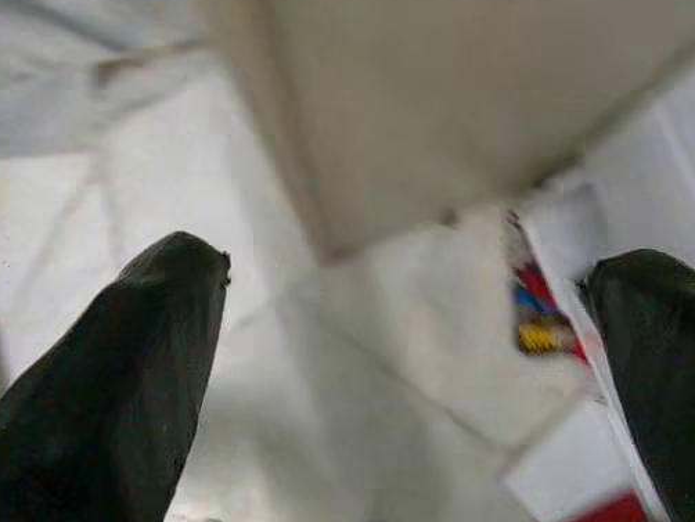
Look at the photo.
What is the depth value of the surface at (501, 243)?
70.5 cm
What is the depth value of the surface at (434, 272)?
70.3 cm
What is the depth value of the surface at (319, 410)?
68.5 cm
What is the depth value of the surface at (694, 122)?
35.0 cm
